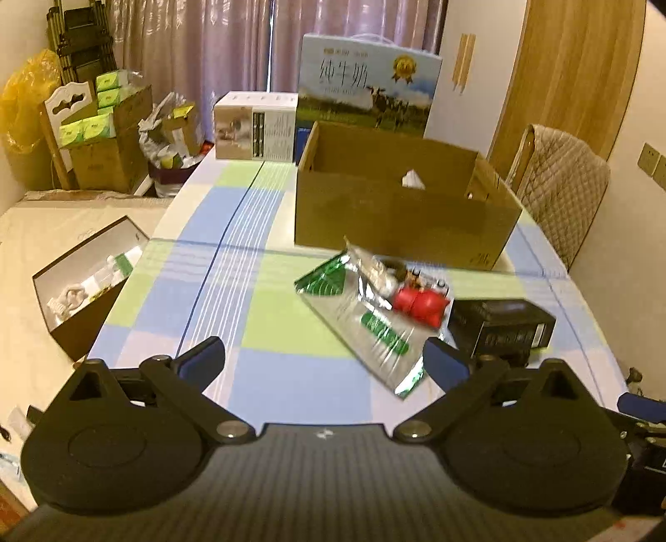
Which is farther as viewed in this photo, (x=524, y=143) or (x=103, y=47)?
(x=103, y=47)

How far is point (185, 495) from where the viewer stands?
0.038m

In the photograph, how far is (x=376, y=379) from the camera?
318 millimetres

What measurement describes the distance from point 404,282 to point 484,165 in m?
0.294

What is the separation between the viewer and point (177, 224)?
475 mm

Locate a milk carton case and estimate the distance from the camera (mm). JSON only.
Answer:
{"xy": [371, 88], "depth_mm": 525}

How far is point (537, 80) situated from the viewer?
0.595 m

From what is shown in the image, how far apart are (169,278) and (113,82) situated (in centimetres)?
123.8

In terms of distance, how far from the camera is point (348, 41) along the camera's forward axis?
463 mm

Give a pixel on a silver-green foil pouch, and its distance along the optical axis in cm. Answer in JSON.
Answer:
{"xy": [366, 321], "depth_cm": 33.2}

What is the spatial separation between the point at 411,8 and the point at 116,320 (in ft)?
5.267

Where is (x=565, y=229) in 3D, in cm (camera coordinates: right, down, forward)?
(82.2, -12.0, 82.1)

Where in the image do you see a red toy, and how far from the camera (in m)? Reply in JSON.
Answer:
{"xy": [421, 304], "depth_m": 0.363}

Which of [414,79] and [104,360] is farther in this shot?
[414,79]

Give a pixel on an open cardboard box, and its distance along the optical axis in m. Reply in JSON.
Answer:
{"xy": [400, 217], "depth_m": 0.413}

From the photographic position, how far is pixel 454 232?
42.2 centimetres

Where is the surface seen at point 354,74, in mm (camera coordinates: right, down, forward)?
(55, -359, 507)

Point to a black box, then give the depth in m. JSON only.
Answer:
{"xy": [500, 325], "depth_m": 0.299}

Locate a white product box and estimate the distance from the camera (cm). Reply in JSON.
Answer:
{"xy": [254, 125], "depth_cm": 59.4}

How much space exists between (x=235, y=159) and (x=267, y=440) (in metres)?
0.679

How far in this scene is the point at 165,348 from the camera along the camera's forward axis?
315 mm

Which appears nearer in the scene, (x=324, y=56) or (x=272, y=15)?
(x=324, y=56)

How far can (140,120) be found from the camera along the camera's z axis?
1.024 meters
